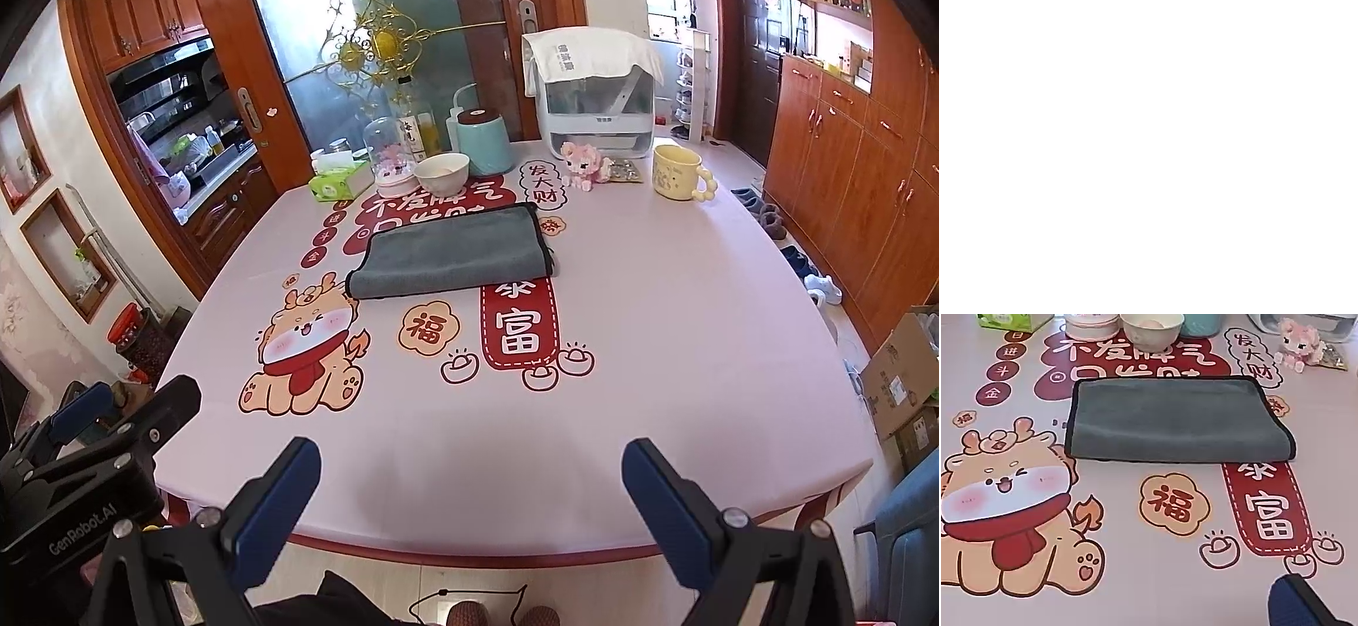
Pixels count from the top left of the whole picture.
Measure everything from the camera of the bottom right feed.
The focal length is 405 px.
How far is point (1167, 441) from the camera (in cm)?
49.3
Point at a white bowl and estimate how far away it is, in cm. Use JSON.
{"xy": [1152, 326], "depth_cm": 68.3}
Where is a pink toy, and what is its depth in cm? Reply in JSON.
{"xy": [1299, 343], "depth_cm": 63.3}
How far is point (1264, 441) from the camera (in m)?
0.49
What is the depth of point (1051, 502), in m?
0.46
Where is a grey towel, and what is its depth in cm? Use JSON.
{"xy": [1176, 419], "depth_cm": 53.4}
